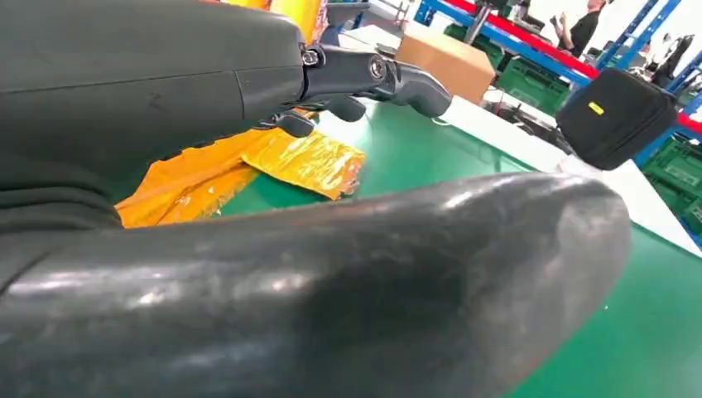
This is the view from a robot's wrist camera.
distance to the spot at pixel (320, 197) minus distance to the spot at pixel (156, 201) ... 74 mm
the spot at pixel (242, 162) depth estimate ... 400 mm
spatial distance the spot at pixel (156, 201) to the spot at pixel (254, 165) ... 109 mm
